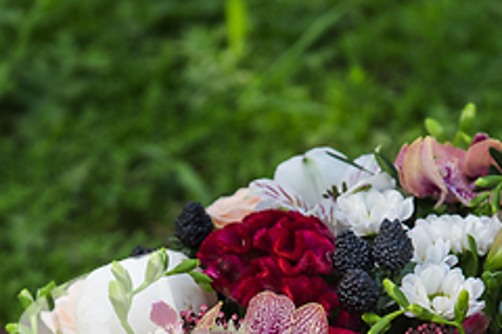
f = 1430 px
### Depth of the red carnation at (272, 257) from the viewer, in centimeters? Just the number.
63.3

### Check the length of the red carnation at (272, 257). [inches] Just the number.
2.3

